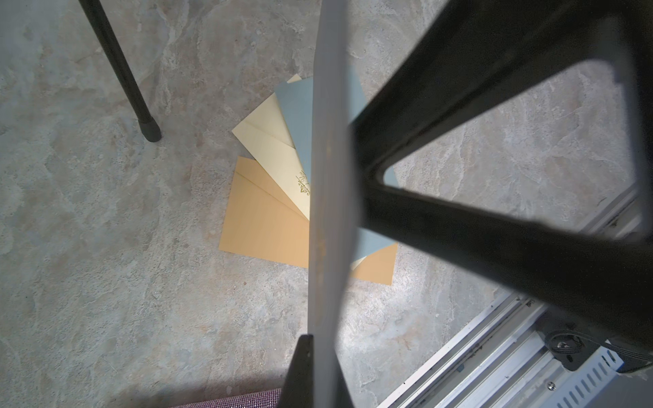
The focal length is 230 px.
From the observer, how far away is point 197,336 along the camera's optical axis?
262 millimetres

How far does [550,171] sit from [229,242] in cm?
44.2

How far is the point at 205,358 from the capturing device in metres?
0.261

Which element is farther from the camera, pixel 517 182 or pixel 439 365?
pixel 517 182

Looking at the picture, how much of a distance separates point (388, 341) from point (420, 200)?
27.4 cm

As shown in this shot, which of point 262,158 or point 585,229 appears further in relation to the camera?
point 585,229

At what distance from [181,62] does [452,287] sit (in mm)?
426

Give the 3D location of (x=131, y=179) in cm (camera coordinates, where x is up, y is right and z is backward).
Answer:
(3.9, -21.3, -26.2)

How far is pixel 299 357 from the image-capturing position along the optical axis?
3.07 inches

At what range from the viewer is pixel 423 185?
29.7 cm

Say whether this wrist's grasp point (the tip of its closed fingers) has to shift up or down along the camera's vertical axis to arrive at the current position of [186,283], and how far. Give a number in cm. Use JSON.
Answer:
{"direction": "down", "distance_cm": 2.4}

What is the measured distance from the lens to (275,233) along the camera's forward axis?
0.275 meters

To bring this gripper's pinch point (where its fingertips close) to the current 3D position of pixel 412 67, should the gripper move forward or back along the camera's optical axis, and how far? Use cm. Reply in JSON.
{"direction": "back", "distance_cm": 3.8}

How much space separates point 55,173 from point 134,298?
15.8 cm

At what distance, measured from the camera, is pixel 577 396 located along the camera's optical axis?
11.57 inches

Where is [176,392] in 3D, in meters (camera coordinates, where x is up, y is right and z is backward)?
(-0.187, -0.159, -0.257)

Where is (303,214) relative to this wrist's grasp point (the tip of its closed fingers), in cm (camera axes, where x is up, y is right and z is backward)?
(5.1, -1.7, -18.3)

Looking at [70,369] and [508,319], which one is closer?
[70,369]

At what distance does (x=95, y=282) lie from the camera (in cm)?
25.4

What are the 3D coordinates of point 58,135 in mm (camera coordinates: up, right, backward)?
(85, -291, -257)

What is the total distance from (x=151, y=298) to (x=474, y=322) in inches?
15.62

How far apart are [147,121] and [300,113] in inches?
6.60

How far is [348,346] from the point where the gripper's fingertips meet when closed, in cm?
21.1

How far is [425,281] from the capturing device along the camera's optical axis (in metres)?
0.292

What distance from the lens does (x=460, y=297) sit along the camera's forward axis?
295 millimetres
